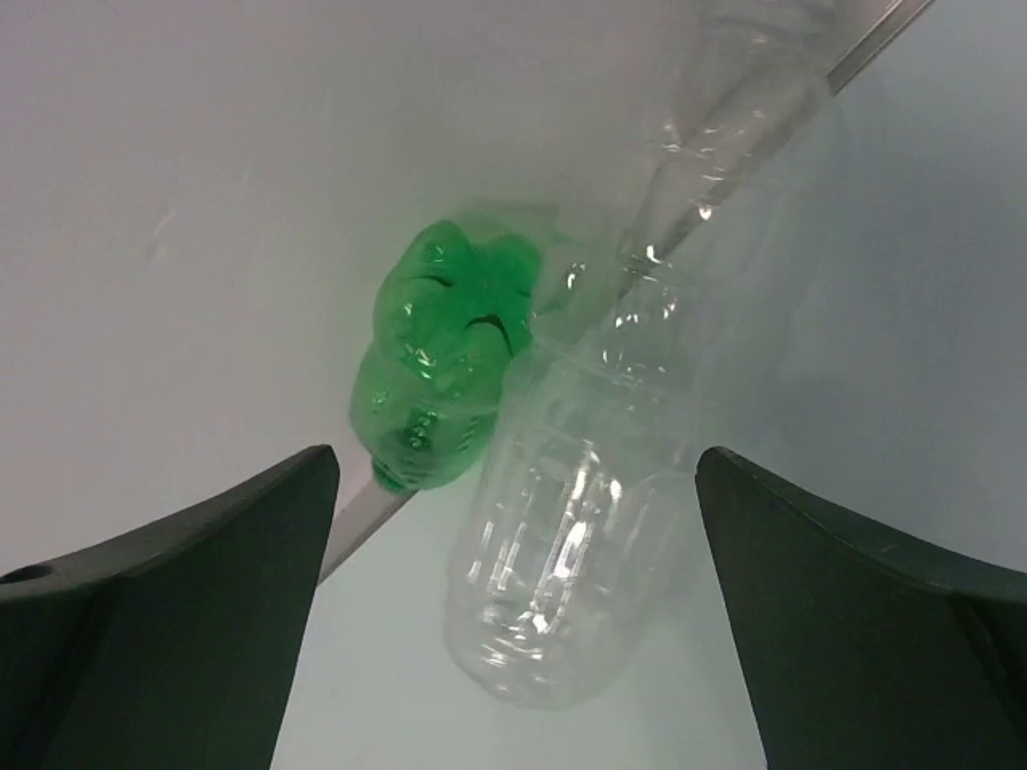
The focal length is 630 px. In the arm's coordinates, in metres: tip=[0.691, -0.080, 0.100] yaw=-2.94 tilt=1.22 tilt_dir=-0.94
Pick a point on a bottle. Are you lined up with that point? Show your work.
Bottle: at (454, 300)
Spot straight below the gripper: (700, 461)
Gap right in the image ≈ -0.038 m
Gap up in the image ≈ 0.049 m
Image right, in the arm's axes = (cos(yaw), sin(yaw)) = (cos(-2.94), sin(-2.94)) = (-0.980, -0.200)
Image up, in the arm's axes = (-sin(yaw), cos(yaw)) = (0.200, -0.980)
Move = gap right × image right + gap up × image up = -0.038 × (-0.980, -0.200) + 0.049 × (0.200, -0.980) = (0.047, -0.040) m
Goal = tip + move = (0.691, -0.080) + (0.047, -0.040) = (0.738, -0.120) m
Distance to move = √(0.047² + (-0.040)²) = 0.062 m
Lined up (within 0.02 m)? 0.062 ≥ 0.02, so no
